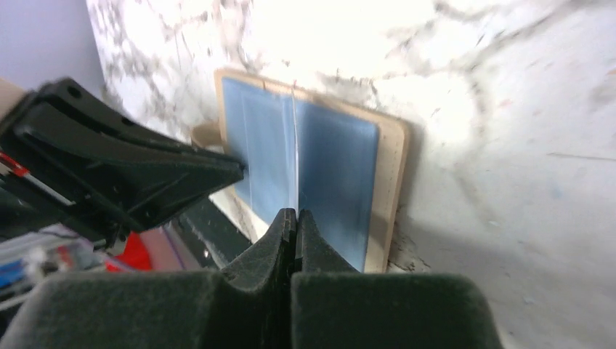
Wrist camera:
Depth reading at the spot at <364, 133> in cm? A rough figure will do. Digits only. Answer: 14
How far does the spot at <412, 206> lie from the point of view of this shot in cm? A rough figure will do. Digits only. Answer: 13
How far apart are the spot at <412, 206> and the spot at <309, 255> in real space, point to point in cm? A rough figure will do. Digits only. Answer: 6
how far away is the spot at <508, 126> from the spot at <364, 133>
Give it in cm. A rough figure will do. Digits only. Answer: 5
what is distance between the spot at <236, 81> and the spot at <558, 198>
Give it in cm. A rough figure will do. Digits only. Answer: 18
